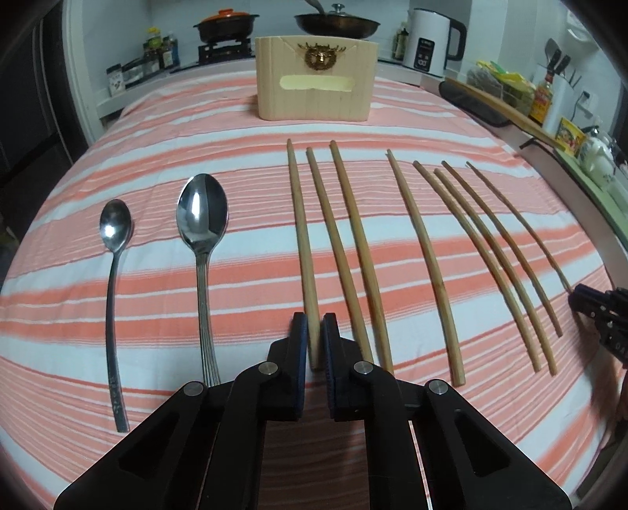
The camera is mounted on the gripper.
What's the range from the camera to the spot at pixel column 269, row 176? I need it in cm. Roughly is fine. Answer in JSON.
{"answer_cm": 21}
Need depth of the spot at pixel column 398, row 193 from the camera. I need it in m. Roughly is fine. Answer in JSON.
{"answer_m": 0.20}
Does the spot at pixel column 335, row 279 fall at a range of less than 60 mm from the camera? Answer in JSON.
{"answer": false}
